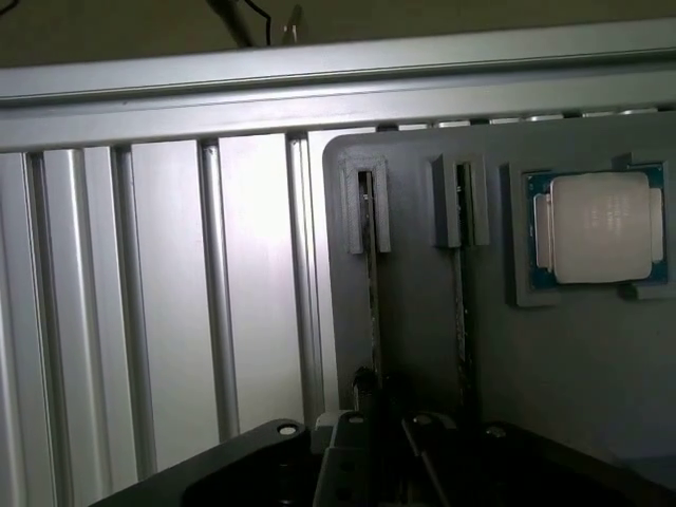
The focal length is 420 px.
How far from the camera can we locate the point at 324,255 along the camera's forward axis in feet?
0.596

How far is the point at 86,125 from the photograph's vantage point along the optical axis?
7.21 inches

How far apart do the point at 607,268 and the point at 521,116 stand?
7.3cm

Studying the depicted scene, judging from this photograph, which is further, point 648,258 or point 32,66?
point 32,66

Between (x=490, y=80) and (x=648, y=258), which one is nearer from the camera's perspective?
(x=648, y=258)

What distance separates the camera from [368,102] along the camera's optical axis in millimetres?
180

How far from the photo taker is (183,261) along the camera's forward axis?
0.185 m

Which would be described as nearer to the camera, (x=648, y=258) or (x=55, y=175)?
(x=648, y=258)

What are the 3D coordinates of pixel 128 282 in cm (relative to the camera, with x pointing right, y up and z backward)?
(-9.5, -1.1, -18.9)

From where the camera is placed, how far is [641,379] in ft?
0.567

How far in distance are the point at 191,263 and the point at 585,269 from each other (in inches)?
6.41

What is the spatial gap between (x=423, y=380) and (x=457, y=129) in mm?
106

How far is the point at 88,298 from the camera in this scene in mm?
187

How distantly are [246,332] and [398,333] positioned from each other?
0.067 m

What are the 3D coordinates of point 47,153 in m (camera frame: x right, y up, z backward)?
(-0.130, 0.047, -0.185)

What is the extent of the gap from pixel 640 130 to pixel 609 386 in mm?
107

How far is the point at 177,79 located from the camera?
0.181 metres

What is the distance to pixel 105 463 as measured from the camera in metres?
0.189

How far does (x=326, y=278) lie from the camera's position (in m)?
0.182

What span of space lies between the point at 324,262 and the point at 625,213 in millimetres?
120

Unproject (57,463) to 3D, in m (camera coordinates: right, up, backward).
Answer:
(-0.129, -0.095, -0.190)
